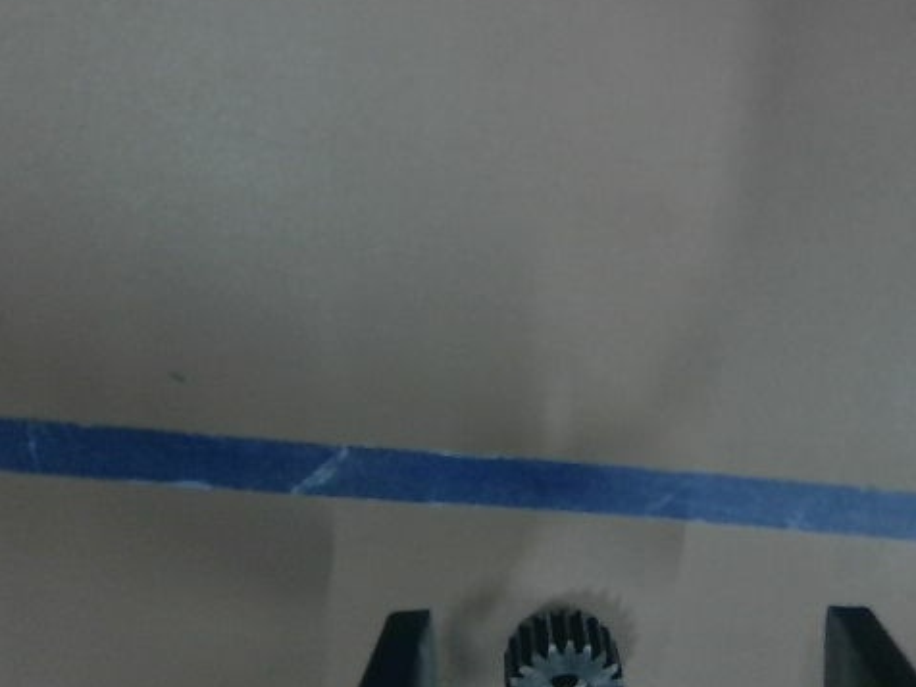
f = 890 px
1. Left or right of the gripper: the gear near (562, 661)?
Left, that's it.
